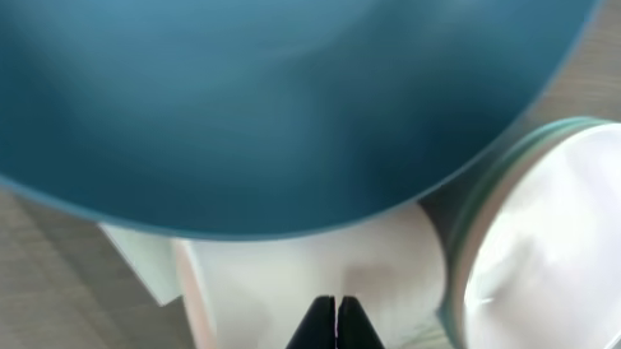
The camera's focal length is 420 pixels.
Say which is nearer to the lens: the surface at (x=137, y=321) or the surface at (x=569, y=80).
the surface at (x=137, y=321)

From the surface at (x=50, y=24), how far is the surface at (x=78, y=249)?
approx. 3.2 inches

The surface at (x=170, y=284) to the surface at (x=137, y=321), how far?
approx. 0.8 inches

